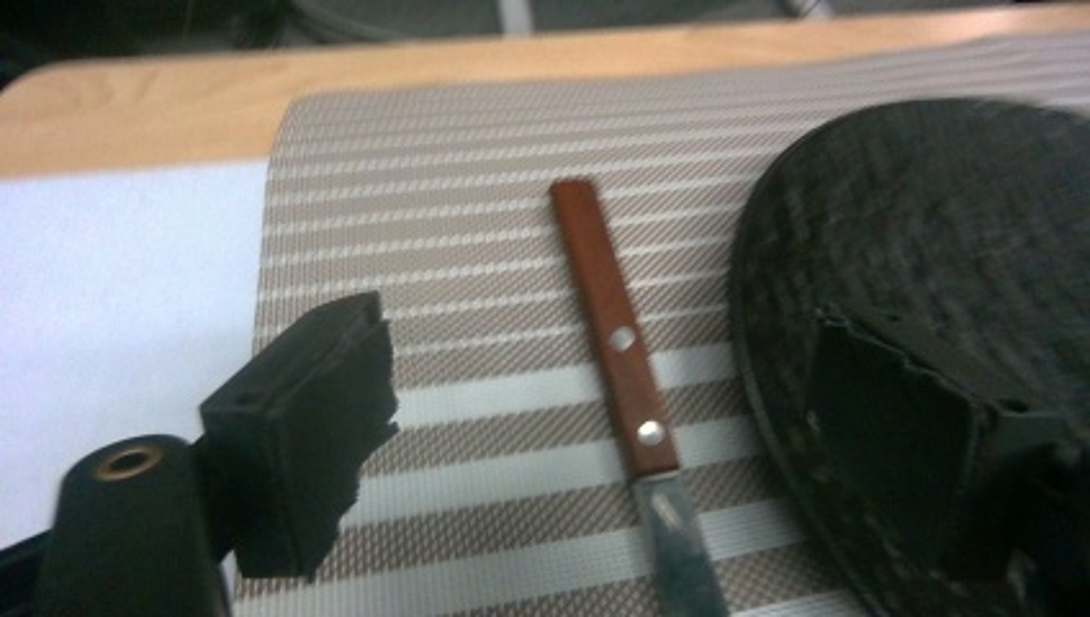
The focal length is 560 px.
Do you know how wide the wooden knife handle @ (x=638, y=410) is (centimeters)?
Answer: 1.2 cm
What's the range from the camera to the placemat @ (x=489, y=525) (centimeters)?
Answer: 13.4 cm
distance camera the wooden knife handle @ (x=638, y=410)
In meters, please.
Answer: 0.142 m
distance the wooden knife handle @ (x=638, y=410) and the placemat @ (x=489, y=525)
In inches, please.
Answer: 1.8 in
